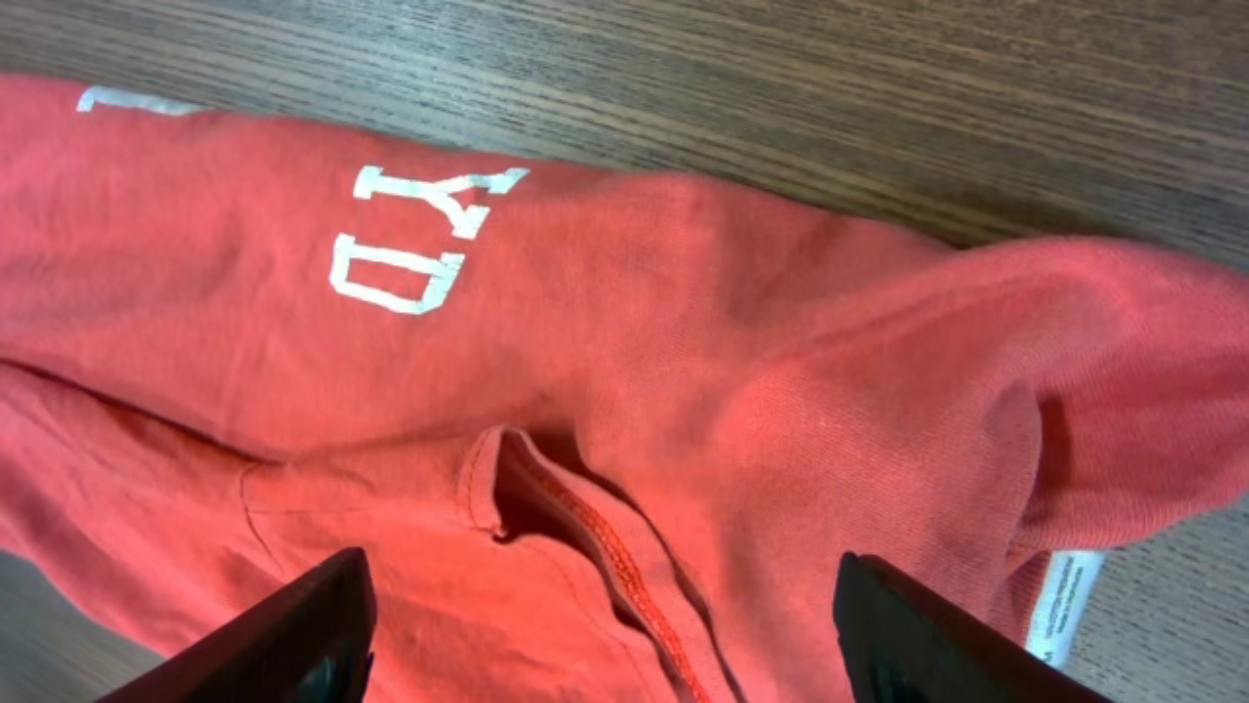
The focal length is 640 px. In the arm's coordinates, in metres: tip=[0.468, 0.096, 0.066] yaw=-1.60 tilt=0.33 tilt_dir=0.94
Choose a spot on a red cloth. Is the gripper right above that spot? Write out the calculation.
Red cloth: at (717, 387)
Going straight down, the gripper lands at: (682, 449)
Error right in the picture ≈ 0.007 m
Error up in the picture ≈ 0.016 m
Picture right, in the arm's axes = (cos(yaw), sin(yaw)) = (cos(-1.60), sin(-1.60)) = (-0.029, -1.000)
Picture up, in the arm's axes = (-sin(yaw), cos(yaw)) = (1.000, -0.029)
Move = error right × picture right + error up × picture up = 0.007 × (-0.029, -1.000) + 0.016 × (1.000, -0.029) = (0.016, -0.007) m
Goal = tip + move = (0.468, 0.096) + (0.016, -0.007) = (0.484, 0.089) m
Distance to move = √(0.016² + (-0.007)²) = 0.017 m
Lined up (within 0.02 m)? 0.017 < 0.02, so yes
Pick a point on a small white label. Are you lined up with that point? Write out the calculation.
Small white label: at (1074, 565)
Going straight down, the gripper lands at: (682, 449)
Error right in the picture ≈ 0.088 m
Error up in the picture ≈ -0.024 m
Picture right, in the arm's axes = (cos(yaw), sin(yaw)) = (cos(-1.60), sin(-1.60)) = (-0.029, -1.000)
Picture up, in the arm's axes = (-sin(yaw), cos(yaw)) = (1.000, -0.029)
Move = error right × picture right + error up × picture up = 0.088 × (-0.029, -1.000) + (-0.024) × (1.000, -0.029) = (-0.027, -0.087) m
Goal = tip + move = (0.468, 0.096) + (-0.027, -0.087) = (0.441, 0.009) m
Distance to move = √((-0.027)² + (-0.087)²) = 0.091 m
Lined up (within 0.02 m)? 0.091 ≥ 0.02, so no
